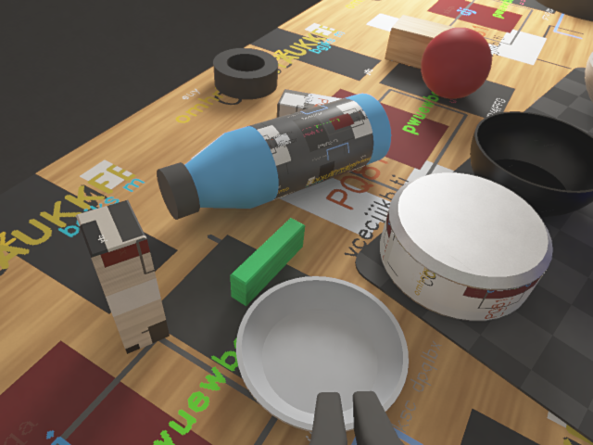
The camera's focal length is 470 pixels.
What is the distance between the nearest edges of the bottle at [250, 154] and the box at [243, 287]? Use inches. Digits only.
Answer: 0.8
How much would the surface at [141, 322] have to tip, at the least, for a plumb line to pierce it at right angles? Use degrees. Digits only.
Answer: 90
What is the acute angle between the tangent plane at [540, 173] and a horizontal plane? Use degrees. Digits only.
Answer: 1
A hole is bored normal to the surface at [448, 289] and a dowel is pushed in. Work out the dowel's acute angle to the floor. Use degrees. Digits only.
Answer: 0
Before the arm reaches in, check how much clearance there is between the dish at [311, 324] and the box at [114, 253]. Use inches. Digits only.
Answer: 1.3
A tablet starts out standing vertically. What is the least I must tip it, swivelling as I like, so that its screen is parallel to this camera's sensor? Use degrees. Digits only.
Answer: 45
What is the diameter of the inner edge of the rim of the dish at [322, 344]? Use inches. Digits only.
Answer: 2.9
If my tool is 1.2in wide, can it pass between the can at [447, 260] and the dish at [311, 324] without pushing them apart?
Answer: no
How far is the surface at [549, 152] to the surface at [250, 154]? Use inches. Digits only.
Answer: 8.5
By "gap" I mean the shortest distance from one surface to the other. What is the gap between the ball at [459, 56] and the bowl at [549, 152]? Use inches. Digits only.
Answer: 2.4
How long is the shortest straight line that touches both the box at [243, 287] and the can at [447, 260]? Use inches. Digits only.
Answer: 1.7
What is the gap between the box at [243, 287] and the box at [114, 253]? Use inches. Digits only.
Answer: 1.4
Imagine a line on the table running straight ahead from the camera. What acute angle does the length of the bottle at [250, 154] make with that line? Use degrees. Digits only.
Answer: 53
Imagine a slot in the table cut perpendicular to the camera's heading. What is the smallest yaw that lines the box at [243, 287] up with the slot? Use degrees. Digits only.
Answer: 55
